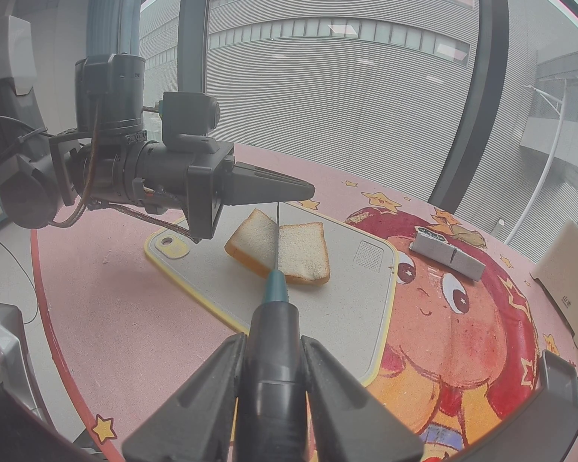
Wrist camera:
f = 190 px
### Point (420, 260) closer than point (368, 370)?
no

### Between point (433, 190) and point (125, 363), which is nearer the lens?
point (125, 363)

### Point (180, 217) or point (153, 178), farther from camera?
point (180, 217)

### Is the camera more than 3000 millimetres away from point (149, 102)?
no

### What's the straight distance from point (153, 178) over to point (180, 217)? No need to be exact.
130 millimetres

